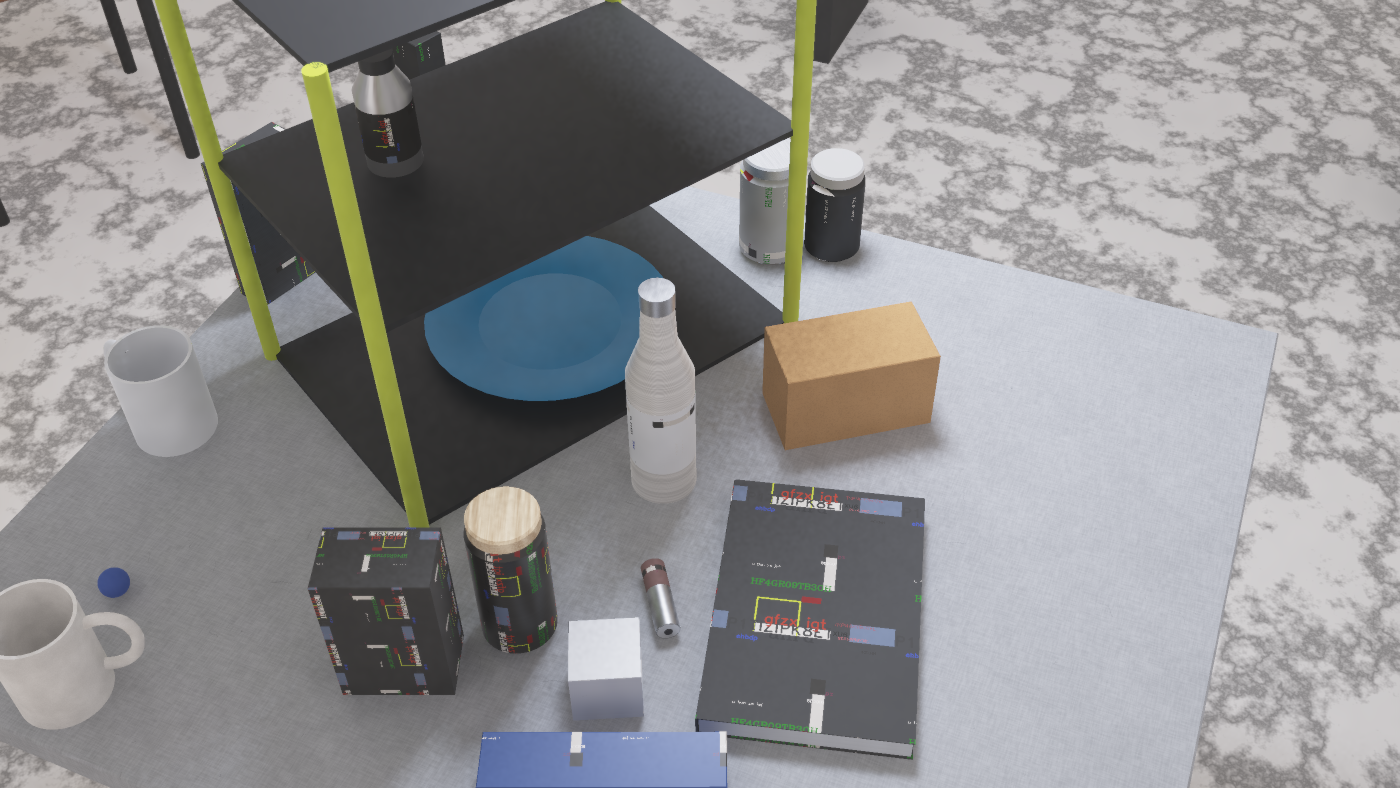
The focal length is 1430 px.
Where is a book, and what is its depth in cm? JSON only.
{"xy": [816, 620], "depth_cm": 118.1}
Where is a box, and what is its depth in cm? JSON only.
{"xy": [387, 610], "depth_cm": 107.7}
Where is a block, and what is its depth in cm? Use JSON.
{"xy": [605, 669], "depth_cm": 110.9}
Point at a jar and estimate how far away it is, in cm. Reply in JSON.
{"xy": [764, 204], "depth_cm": 147.1}
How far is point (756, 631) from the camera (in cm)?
117.4
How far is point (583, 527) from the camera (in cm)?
128.2
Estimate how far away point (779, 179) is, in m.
1.45
